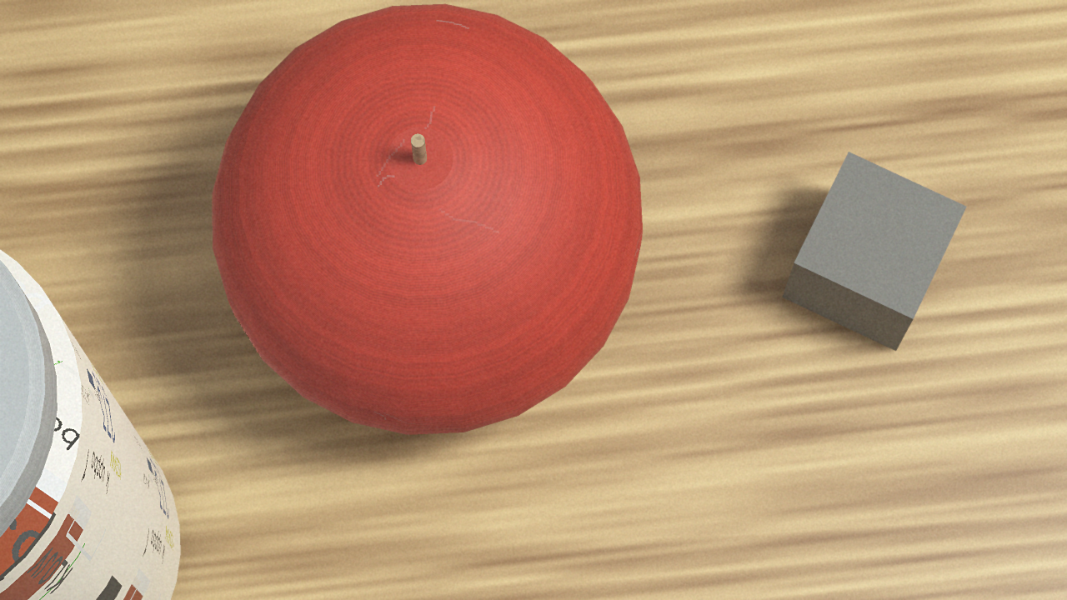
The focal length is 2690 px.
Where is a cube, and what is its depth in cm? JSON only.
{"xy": [873, 251], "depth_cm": 53.7}
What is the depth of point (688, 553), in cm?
54.8
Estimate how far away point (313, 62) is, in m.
0.505
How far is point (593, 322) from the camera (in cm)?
50.7
